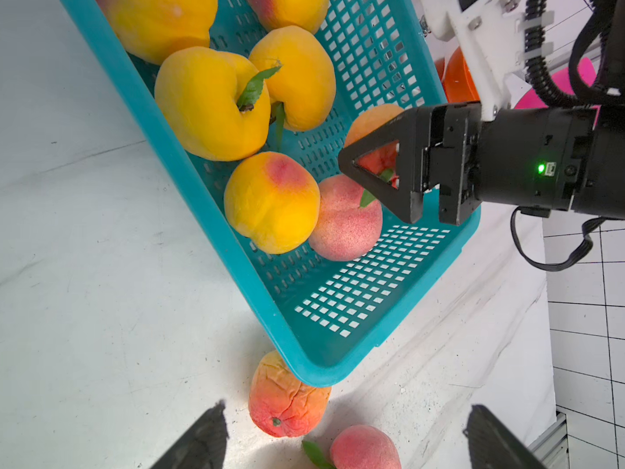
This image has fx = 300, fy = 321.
1. From the teal perforated plastic basket at 328,309, in which camera directions and by how much does the round yellow toy peach at 272,199 lie? Left/right, up/down, forward/back please. [centimeters] Roughly is fine. Use signs: + is right and up and forward.
[-4, 8, -4]
2. Based on the image, is the round yellow toy peach at 272,199 less than 4.2 cm across?
no
